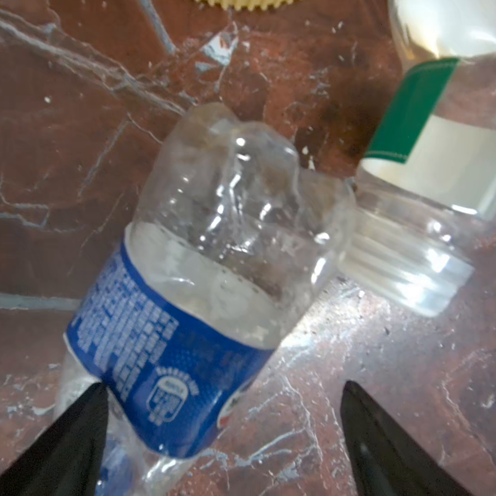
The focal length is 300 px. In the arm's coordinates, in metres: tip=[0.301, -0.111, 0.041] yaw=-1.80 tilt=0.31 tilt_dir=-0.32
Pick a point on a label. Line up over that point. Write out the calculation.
Label: at (178, 372)
Where the gripper would land: (222, 402)
Error right in the picture ≈ -0.013 m
Error up in the picture ≈ 0.019 m
Picture right, in the arm's axes = (cos(yaw), sin(yaw)) = (cos(-1.80), sin(-1.80)) = (-0.227, -0.974)
Picture up, in the arm's axes = (-sin(yaw), cos(yaw)) = (0.974, -0.227)
Move = error right * picture right + error up * picture up = -0.013 * (-0.227, -0.974) + 0.019 * (0.974, -0.227) = (0.021, 0.008) m
Goal = tip + move = (0.301, -0.111) + (0.021, 0.008) = (0.322, -0.103) m
Length of the move = sqrt(0.021^2 + 0.008^2) = 0.022 m
Lined up already (within 0.02 m)? 0.022 >= 0.02, so no
